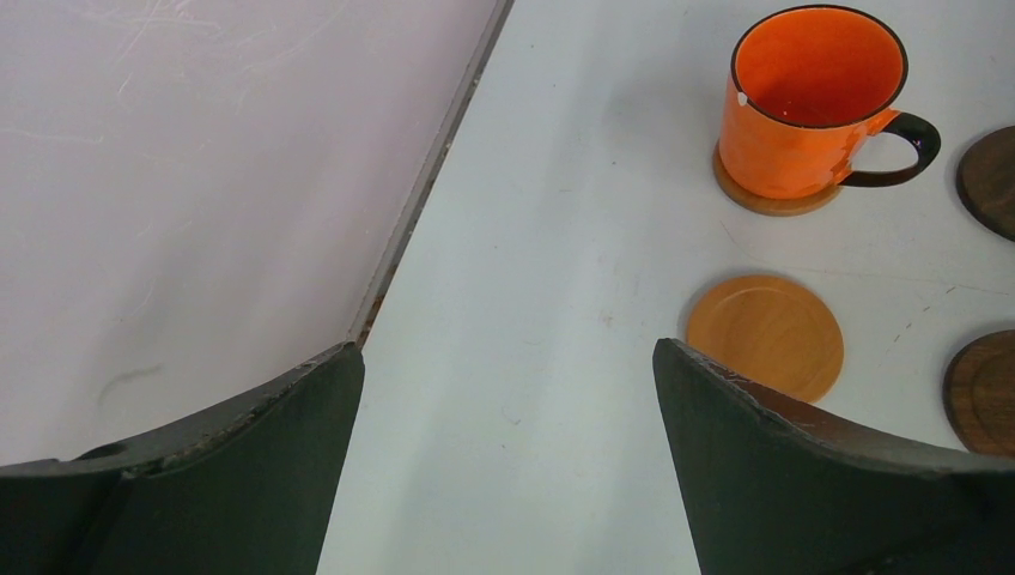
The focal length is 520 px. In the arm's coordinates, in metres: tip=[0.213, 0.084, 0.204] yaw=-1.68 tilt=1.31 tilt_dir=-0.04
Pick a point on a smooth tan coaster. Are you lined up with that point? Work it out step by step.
Smooth tan coaster: pixel (763, 326)
Spot straight below the gripper: (588, 445)
Offset right in the picture: about 0.114 m
Offset up in the picture: about 0.067 m
Picture right, in the arm's axes = (cos(yaw), sin(yaw)) = (cos(-1.68), sin(-1.68)) = (-0.109, -0.994)
Picture up, in the arm's axes = (-sin(yaw), cos(yaw)) = (0.994, -0.109)
Move = offset right * picture right + offset up * picture up = 0.114 * (-0.109, -0.994) + 0.067 * (0.994, -0.109) = (0.054, -0.121) m
Goal = tip + move = (0.213, 0.084) + (0.054, -0.121) = (0.267, -0.037) m
Distance to move = sqrt(0.054^2 + (-0.121)^2) = 0.133 m
Lined up (within 0.02 m)? 0.133 >= 0.02, so no
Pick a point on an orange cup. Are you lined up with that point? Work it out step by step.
Orange cup: pixel (819, 56)
Spot straight below the gripper: (588, 445)
Offset right in the picture: about 0.166 m
Offset up in the picture: about 0.215 m
Picture right, in the arm's axes = (cos(yaw), sin(yaw)) = (cos(-1.68), sin(-1.68)) = (-0.109, -0.994)
Picture up, in the arm's axes = (-sin(yaw), cos(yaw)) = (0.994, -0.109)
Move = offset right * picture right + offset up * picture up = 0.166 * (-0.109, -0.994) + 0.215 * (0.994, -0.109) = (0.196, -0.188) m
Goal = tip + move = (0.213, 0.084) + (0.196, -0.188) = (0.409, -0.104) m
Distance to move = sqrt(0.196^2 + (-0.188)^2) = 0.272 m
Lined up (within 0.02 m)? 0.272 >= 0.02, so no
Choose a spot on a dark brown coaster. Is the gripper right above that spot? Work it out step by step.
Dark brown coaster: pixel (982, 370)
Spot straight below the gripper: (588, 445)
Offset right in the picture: about 0.223 m
Offset up in the picture: about 0.031 m
Picture right, in the arm's axes = (cos(yaw), sin(yaw)) = (cos(-1.68), sin(-1.68)) = (-0.109, -0.994)
Picture up, in the arm's axes = (-sin(yaw), cos(yaw)) = (0.994, -0.109)
Move = offset right * picture right + offset up * picture up = 0.223 * (-0.109, -0.994) + 0.031 * (0.994, -0.109) = (0.007, -0.225) m
Goal = tip + move = (0.213, 0.084) + (0.007, -0.225) = (0.220, -0.141) m
Distance to move = sqrt(0.007^2 + (-0.225)^2) = 0.225 m
Lined up (within 0.02 m)? 0.225 >= 0.02, so no
